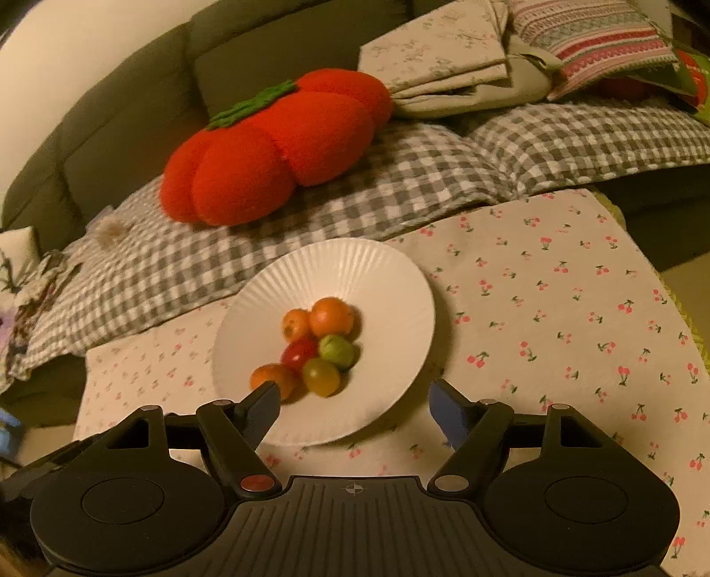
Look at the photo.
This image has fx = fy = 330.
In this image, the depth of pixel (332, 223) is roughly 383 mm.
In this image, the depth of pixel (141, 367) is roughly 396 mm.
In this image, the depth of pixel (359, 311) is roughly 321 mm.
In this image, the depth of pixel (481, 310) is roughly 290 mm.
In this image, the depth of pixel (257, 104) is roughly 381 mm.
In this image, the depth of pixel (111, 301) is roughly 431 mm.
